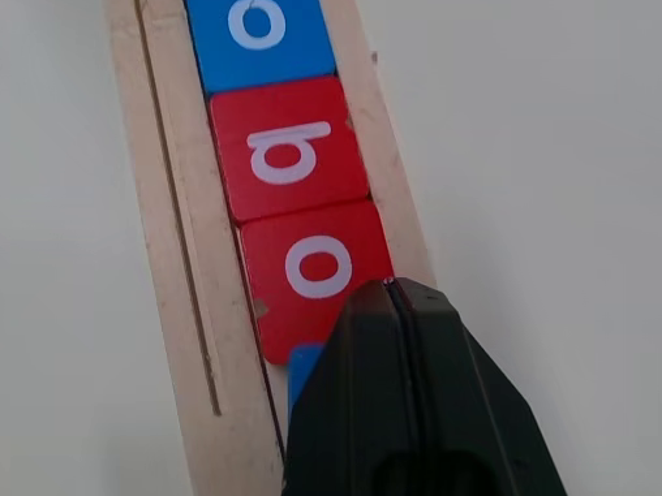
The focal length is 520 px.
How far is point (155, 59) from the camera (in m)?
0.12
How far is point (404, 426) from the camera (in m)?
0.06
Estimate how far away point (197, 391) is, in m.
0.10
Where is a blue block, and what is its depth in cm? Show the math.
Position in the image: (258, 27)
Edges: (193, 36), (322, 15)
Size in pixels = √((322 - 193)² + (36 - 15)²) = 131 px
True size ≈ 3.2 cm
Distance = focal length × true size / size in pixels = 520 × 3.2 / 131 = 12.7 cm
